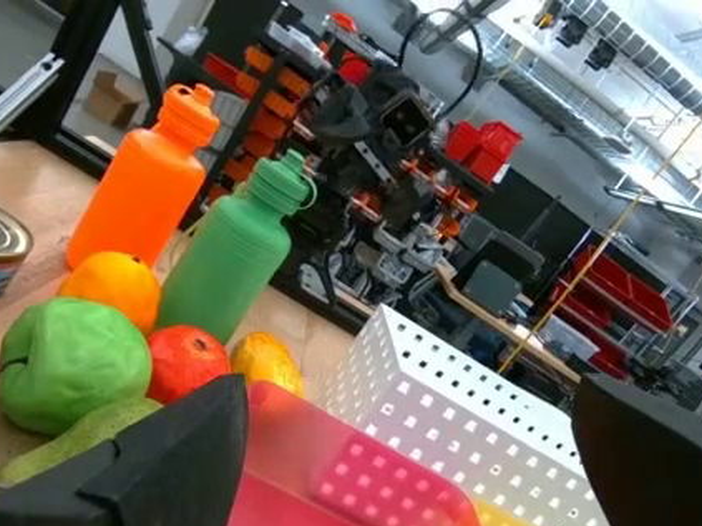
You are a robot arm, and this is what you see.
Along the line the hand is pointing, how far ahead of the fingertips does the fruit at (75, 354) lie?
6.5 inches
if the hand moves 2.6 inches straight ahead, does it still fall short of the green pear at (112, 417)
yes
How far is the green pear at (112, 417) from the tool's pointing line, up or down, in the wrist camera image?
down 3.5 inches
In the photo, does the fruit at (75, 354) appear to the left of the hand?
yes
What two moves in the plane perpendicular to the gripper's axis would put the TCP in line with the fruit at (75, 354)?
left 6.4 inches, down 2.9 inches
